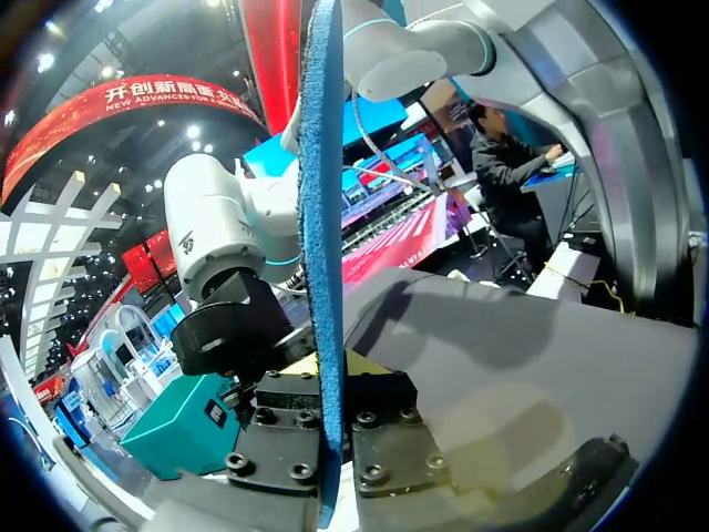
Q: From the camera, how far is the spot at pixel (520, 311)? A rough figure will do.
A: 0.28 metres
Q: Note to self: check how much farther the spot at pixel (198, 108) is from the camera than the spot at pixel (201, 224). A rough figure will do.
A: 2.98 metres
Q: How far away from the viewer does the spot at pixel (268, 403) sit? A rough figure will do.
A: 0.07 metres
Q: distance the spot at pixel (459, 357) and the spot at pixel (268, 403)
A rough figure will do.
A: 0.30 metres
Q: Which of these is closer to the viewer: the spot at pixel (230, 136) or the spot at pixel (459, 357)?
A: the spot at pixel (459, 357)
